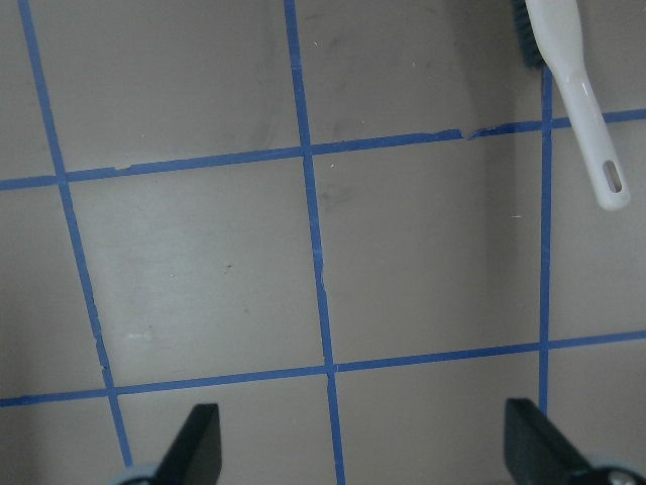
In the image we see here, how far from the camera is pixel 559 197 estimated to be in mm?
479

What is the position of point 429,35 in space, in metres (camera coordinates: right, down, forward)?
(0.095, -0.192, 0.440)

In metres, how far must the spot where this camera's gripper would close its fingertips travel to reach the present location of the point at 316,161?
0.336

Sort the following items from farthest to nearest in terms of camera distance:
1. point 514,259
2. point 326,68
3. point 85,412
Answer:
point 85,412 > point 514,259 > point 326,68

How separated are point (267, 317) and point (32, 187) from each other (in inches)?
10.68

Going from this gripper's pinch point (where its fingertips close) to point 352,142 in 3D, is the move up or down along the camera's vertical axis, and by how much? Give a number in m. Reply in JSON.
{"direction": "up", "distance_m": 0.155}

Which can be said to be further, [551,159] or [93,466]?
[93,466]

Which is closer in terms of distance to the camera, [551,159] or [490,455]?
[551,159]

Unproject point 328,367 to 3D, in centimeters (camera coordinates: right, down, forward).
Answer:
(-0.1, 14.2, 52.0)

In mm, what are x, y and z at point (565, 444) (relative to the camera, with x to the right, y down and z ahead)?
(59, 51, 117)

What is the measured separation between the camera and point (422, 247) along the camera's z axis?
489mm

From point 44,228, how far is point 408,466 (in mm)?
482

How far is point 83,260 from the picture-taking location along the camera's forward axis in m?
0.486

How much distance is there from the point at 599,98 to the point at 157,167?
440mm

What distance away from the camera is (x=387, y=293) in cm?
50.0

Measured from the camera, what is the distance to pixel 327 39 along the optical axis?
0.439m

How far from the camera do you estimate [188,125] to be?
45.5 cm

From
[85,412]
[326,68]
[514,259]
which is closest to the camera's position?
[326,68]

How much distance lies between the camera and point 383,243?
1.599 ft

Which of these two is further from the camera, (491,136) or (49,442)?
(49,442)

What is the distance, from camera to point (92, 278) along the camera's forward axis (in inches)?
19.32

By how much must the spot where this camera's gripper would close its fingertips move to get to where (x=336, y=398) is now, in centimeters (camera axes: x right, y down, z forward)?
(-0.2, 12.1, 37.0)

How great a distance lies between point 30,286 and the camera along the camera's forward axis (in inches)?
19.35

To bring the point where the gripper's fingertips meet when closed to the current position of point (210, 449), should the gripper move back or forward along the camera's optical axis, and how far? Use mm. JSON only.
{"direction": "back", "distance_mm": 27}

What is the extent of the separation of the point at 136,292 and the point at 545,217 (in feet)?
1.431

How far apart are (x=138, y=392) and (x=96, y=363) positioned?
5.7 centimetres

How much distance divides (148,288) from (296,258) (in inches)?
6.29
